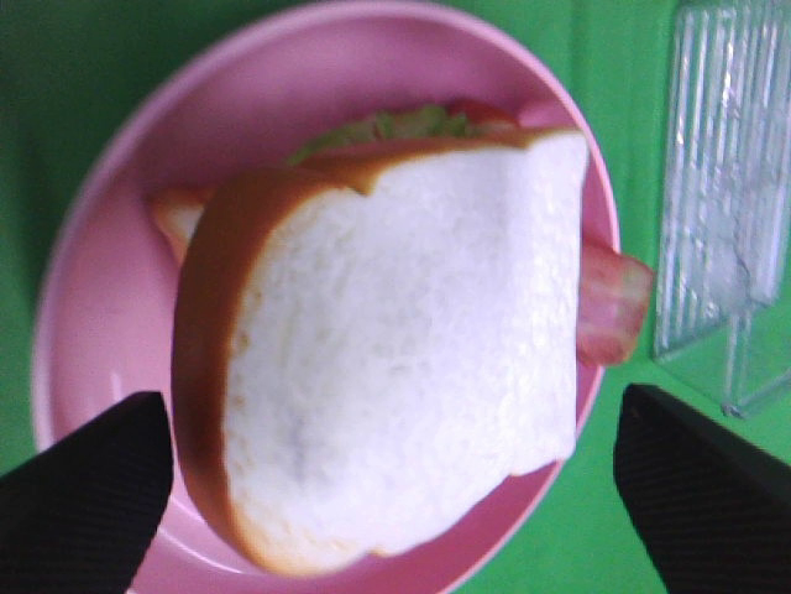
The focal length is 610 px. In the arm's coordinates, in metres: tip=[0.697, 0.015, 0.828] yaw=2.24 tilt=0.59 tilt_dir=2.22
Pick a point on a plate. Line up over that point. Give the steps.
Plate: at (312, 67)
Where the gripper would land: (380, 418)
Offset right in the image ≈ 0.025 m (as if seen from straight overhead; perspective puts the point's pixel left of the landing spot)
Offset up in the image ≈ 0.063 m
Image right, in the arm's axes = (cos(yaw), sin(yaw)) = (cos(2.24), sin(2.24)) = (-0.620, 0.784)
Image up, in the arm's axes = (-sin(yaw), cos(yaw)) = (-0.784, -0.620)
Move = offset right * image right + offset up * image up = 0.025 * (-0.620, 0.784) + 0.063 * (-0.784, -0.620) = (-0.065, -0.019) m
New position = tip + move = (0.697, 0.015) + (-0.065, -0.019) = (0.632, -0.004) m
Distance to move = sqrt((-0.065)^2 + (-0.019)^2) = 0.068 m
Lined up before the move (within 0.02 m)? 0.068 >= 0.02, so no
